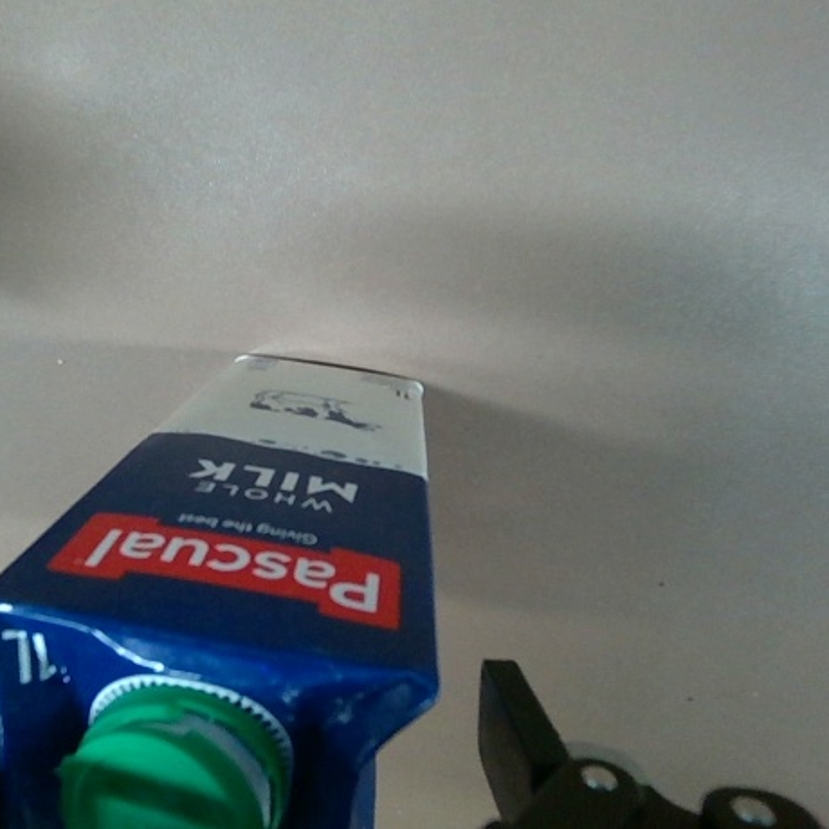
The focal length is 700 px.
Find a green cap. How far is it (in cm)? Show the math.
Position in the image: (179, 768)
Opposite edges: (60, 767), (289, 767)
Size in pixels = 289 − 60 = 229 px
Actual size ≈ 3.2 cm
Depth = focal length × actual size ÷ size in pixels = 700 × 3.2 ÷ 229 = 9.8 cm
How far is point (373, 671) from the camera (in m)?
0.100
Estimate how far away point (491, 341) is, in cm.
27.0
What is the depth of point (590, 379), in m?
0.270
